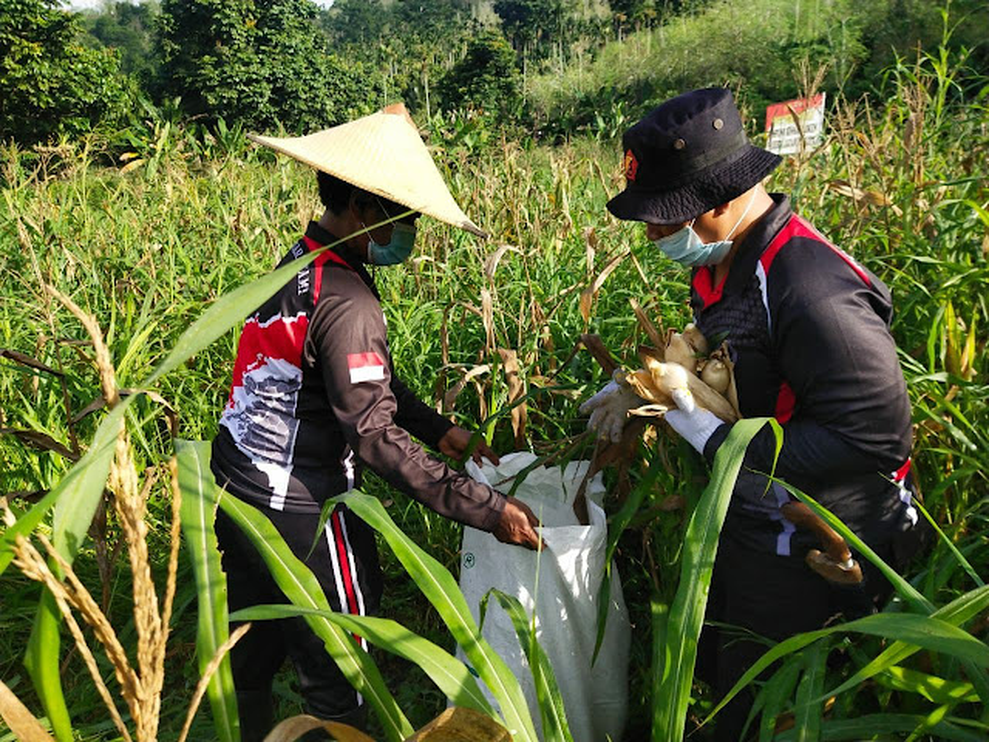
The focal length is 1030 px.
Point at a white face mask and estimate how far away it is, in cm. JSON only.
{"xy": [696, 246], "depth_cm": 190.1}
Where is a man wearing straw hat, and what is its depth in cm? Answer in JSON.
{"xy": [337, 410], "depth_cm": 202.8}
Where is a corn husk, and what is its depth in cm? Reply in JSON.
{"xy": [671, 381], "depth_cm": 185.8}
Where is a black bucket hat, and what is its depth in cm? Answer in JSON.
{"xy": [688, 159], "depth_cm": 183.4}
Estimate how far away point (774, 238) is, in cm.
180.8
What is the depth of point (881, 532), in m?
1.87
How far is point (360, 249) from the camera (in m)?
2.14
